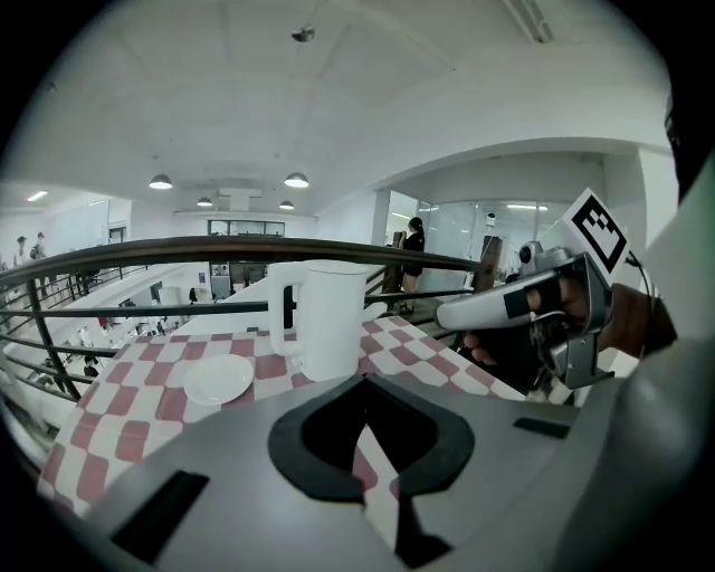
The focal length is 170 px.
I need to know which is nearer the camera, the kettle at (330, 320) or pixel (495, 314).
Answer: Pixel (495, 314).
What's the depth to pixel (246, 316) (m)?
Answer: 1.741 metres.
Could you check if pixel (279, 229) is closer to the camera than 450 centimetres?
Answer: No.
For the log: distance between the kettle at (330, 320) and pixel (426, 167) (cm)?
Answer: 249.6 centimetres.
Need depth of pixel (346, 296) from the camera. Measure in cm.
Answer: 28.9 centimetres.
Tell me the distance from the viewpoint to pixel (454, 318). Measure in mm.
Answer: 131 millimetres.
